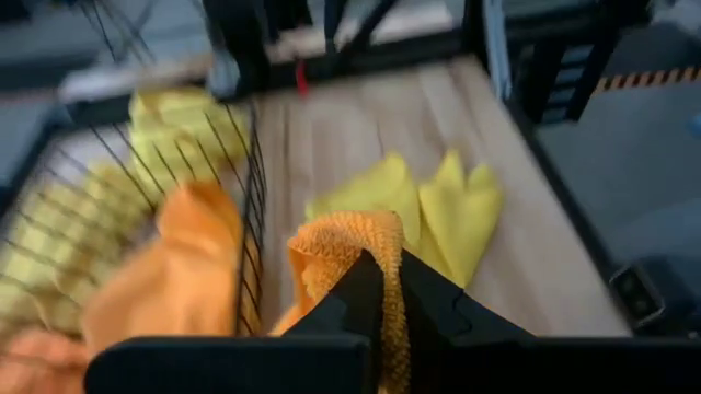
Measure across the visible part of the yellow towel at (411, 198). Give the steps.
Physical size ≈ 17.2 cm
Edge pixels: (359, 175), (491, 233)
Size in pixels = √((491 - 359)² + (233 - 175)²) = 144 px
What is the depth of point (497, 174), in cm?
42.8
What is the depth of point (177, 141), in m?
0.483
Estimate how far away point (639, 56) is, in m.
1.677
